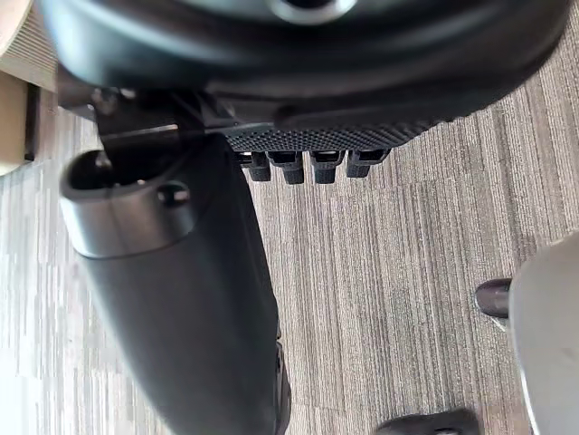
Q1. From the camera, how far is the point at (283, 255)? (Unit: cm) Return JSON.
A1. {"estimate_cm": 67.4}

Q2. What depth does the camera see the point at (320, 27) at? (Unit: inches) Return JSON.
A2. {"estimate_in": 1.4}

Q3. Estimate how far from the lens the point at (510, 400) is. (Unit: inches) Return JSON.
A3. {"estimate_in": 18.5}

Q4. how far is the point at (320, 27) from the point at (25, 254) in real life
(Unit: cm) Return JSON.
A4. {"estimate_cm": 160.1}

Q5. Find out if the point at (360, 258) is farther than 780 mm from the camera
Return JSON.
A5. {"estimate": false}

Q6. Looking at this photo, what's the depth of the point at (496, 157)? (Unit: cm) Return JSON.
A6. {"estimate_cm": 52.0}

